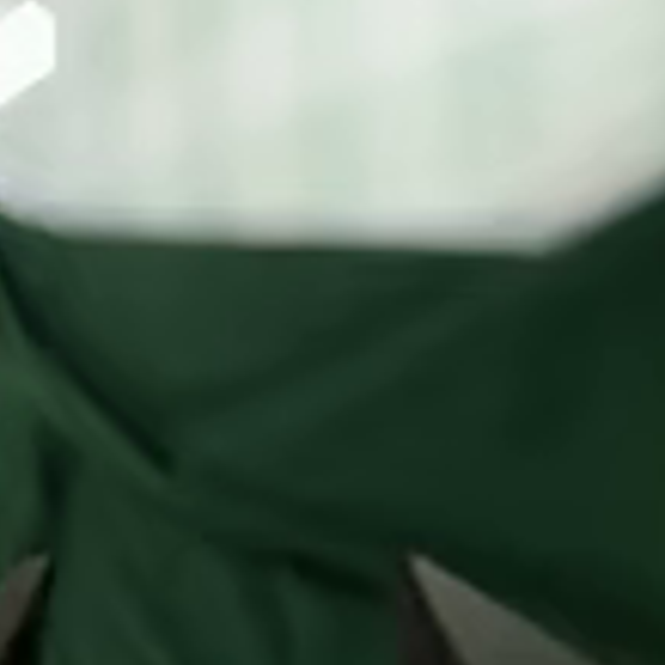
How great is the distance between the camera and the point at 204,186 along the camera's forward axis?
50.5 centimetres

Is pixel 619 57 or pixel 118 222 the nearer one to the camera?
pixel 619 57

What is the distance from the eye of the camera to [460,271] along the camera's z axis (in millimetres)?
395

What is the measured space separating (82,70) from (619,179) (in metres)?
0.288

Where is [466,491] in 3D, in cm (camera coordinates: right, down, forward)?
(3.6, 4.3, 38.2)

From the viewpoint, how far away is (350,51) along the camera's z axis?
438 mm

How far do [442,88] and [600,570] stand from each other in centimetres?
14.4

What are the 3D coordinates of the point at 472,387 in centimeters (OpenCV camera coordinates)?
(3.8, 1.5, 38.4)

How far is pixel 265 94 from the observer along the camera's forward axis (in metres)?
0.473

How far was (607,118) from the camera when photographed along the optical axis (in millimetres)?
359

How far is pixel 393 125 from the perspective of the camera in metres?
0.423

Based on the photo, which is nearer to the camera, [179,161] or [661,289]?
[661,289]

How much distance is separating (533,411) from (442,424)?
3.0 cm

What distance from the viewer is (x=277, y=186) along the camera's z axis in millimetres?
470

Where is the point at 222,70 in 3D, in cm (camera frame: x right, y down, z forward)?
(-3.9, -9.3, 49.3)

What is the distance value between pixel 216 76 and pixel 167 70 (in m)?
0.034

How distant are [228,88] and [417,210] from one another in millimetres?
108

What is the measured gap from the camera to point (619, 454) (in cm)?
35.3

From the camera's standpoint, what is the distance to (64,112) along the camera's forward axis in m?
0.587

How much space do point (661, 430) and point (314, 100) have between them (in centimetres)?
16.9

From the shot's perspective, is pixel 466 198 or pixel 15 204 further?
pixel 15 204
